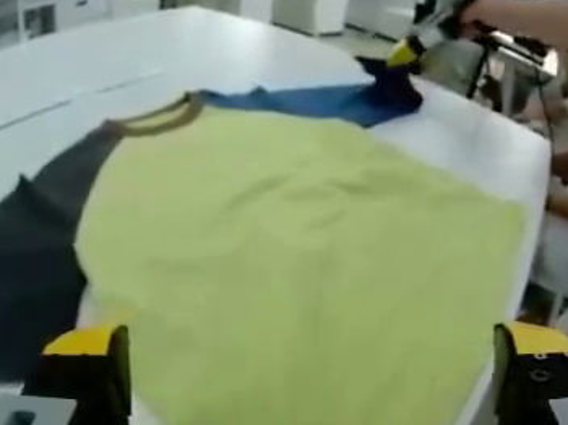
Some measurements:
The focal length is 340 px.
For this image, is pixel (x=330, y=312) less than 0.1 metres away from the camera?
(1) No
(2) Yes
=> (1) No
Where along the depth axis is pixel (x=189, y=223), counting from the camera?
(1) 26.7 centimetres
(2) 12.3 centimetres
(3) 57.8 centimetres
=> (1) 26.7 centimetres
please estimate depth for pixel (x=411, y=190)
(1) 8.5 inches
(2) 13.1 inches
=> (2) 13.1 inches
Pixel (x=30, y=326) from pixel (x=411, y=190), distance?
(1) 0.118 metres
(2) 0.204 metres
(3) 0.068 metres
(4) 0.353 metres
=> (4) 0.353 metres
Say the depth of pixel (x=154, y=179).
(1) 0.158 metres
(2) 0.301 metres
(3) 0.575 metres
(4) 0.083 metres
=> (2) 0.301 metres
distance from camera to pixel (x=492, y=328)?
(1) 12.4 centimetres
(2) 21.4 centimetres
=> (2) 21.4 centimetres
